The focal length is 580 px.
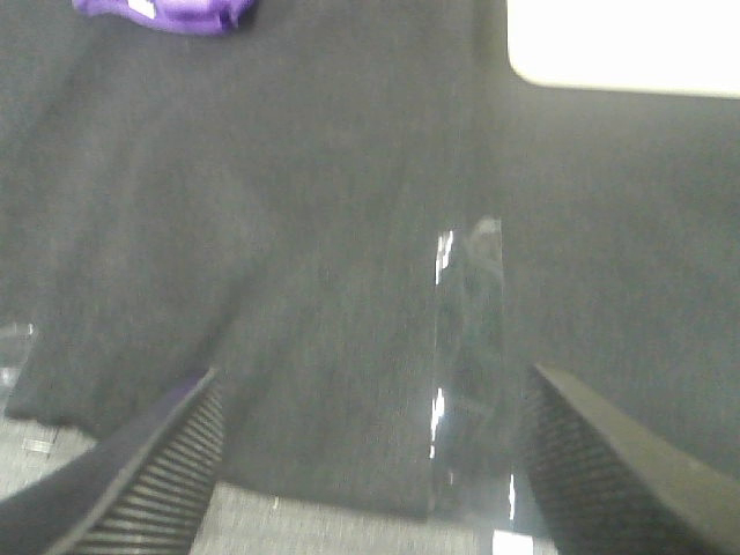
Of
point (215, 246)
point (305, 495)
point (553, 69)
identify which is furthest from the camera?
point (553, 69)

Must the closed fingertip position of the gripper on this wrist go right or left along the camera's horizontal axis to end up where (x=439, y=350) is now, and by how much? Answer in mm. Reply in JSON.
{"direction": "right", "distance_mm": 42}

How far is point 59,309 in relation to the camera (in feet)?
1.20

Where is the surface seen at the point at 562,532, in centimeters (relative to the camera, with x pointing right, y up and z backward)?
(3.4, -4.9, -10.4)

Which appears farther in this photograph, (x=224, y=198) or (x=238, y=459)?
(x=224, y=198)

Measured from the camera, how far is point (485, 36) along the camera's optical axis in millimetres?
501

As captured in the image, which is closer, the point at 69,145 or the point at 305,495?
the point at 305,495

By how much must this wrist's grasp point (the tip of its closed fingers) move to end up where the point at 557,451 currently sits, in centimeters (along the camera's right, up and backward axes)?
(3.3, -0.3, 1.6)

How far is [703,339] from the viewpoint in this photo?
0.35 meters

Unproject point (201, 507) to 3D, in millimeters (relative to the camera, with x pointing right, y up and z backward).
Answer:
(-31, -46, -108)

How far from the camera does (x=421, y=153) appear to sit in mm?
432

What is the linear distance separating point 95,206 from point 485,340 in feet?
0.93

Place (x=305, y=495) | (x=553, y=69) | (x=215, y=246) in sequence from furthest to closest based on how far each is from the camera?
(x=553, y=69) → (x=215, y=246) → (x=305, y=495)

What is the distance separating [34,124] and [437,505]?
0.40 metres

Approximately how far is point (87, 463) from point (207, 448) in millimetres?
30

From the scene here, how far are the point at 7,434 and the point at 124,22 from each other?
362mm

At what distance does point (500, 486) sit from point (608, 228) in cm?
19.0

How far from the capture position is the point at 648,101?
458 mm

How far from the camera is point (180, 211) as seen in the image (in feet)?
1.33

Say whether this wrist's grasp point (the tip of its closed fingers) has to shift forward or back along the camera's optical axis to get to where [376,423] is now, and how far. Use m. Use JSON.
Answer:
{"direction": "forward", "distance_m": 0.207}

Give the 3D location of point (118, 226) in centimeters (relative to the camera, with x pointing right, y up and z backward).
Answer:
(-17.3, 2.2, -39.9)

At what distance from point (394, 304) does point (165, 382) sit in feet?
0.47

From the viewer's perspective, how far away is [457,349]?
0.35m

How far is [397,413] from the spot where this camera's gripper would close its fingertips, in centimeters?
21.8

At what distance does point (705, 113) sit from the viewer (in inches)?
17.73

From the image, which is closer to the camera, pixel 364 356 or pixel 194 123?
pixel 364 356

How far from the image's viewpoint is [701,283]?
37.2cm
